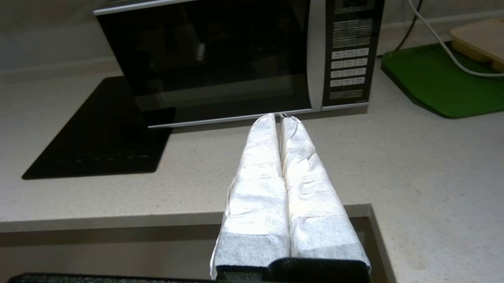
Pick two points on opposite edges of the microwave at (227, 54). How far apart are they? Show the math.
Physical size ≈ 47.3 cm
Edge pixels: (114, 54), (375, 54)
Size in the image = 375 - 114 = 261 px
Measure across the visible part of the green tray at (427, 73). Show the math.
Physical size ≈ 29.6 cm
Edge pixels: (384, 54), (503, 109)
Size in the image = sqrt((503 - 384)^2 + (109 - 54)^2) = 131 px
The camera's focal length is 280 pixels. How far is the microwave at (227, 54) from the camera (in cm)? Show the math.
Depth = focal length * physical size / size in the image = 280 * 47.3 / 261 = 50.7 cm
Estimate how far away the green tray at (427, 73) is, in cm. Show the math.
Depth = focal length * physical size / size in the image = 280 * 29.6 / 131 = 63.3 cm
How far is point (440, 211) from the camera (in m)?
0.418
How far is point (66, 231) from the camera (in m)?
0.553
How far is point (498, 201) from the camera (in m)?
0.416
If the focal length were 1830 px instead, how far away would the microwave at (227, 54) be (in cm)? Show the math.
Depth = focal length * physical size / size in the image = 1830 * 47.3 / 261 = 331.6 cm
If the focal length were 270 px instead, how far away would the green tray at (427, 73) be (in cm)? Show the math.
Depth = focal length * physical size / size in the image = 270 * 29.6 / 131 = 61.0 cm
